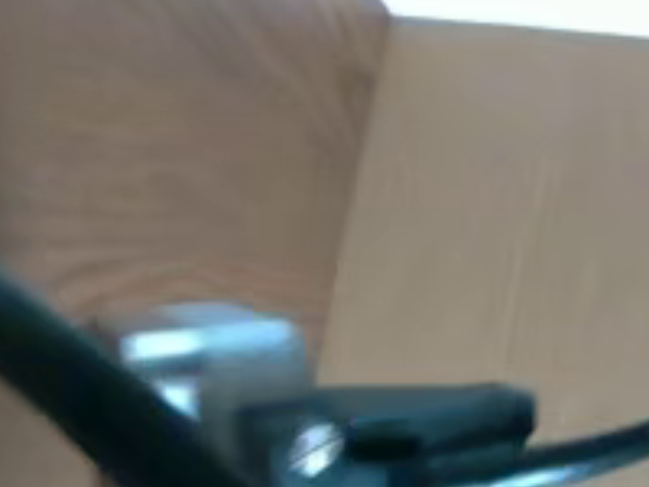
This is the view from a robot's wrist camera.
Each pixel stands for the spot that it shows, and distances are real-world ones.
Any idea how far point (x=368, y=112) is from point (x=404, y=433)? Round it. Use a full sentence. Measured point to point, point (x=368, y=112) and point (x=404, y=433) are 86 centimeters apart.
Any idea how far point (x=219, y=293) is from point (x=572, y=394)? Round it. Use a full sentence. Measured point to point, point (x=219, y=293) and point (x=572, y=394) are 32 centimeters apart.
Any idea how far point (x=11, y=102) is from point (x=537, y=112)? Round it. Use a full sentence. Measured point to point, point (x=11, y=102) and point (x=537, y=112) are 52 centimeters apart.
Point (x=537, y=112) nearer to the lens than point (x=404, y=433)? Yes or no? No.
Point (x=11, y=102) is how far from the camera? Round it. Use a full sentence. Point (x=11, y=102) appears at a camera distance of 54 centimeters.
Between point (x=400, y=212) and point (x=219, y=293), which is nearer the lens? Use a full sentence. Point (x=219, y=293) and point (x=400, y=212) differ in depth, and the closer of them is point (x=219, y=293).
